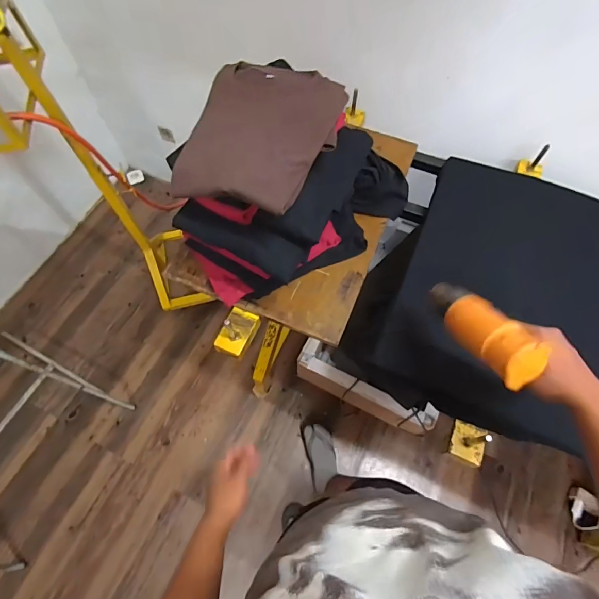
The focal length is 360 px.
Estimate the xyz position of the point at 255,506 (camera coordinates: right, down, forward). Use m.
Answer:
(-0.164, 0.777, 1.355)

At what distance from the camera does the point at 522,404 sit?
0.620 m

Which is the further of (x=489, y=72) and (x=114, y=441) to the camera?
(x=114, y=441)

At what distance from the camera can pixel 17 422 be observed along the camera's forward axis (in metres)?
1.421

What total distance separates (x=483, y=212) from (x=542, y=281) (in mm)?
219

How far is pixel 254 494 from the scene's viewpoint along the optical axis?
137.2 centimetres

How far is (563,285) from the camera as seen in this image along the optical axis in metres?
0.792

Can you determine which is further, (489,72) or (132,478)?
(132,478)

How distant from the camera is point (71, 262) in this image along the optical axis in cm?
176.0

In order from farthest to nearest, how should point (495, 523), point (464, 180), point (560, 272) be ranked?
point (495, 523) > point (464, 180) > point (560, 272)

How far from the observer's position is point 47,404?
1.518 meters

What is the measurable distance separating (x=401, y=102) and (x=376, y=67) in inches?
5.68

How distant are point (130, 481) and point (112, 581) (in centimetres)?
30.3

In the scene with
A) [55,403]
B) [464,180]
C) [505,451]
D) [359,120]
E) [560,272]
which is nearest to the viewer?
[560,272]

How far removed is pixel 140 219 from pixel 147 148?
1.972 ft

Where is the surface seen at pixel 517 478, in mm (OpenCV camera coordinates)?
(826, 677, 1368)

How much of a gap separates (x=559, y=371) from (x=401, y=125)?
1.111 m

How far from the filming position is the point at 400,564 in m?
0.308

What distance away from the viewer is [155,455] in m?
1.395

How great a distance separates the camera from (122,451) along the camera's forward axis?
139.7 centimetres

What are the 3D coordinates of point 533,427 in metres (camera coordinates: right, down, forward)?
(0.398, 0.217, 0.614)

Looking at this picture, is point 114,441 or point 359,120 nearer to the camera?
point 359,120

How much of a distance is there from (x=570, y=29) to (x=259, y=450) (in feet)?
5.125
